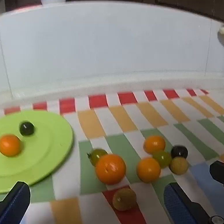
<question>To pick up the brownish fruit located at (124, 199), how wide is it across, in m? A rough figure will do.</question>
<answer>around 0.03 metres</answer>
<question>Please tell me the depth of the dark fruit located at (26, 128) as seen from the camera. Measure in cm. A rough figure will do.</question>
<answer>around 31 centimetres</answer>
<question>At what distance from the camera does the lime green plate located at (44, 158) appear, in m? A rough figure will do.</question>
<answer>around 0.27 metres</answer>
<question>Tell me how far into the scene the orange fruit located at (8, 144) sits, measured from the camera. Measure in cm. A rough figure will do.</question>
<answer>around 26 centimetres</answer>
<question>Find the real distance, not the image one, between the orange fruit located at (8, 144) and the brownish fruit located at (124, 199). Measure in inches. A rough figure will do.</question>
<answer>around 8 inches</answer>
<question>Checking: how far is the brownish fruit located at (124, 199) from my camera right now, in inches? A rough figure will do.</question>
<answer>around 8 inches</answer>
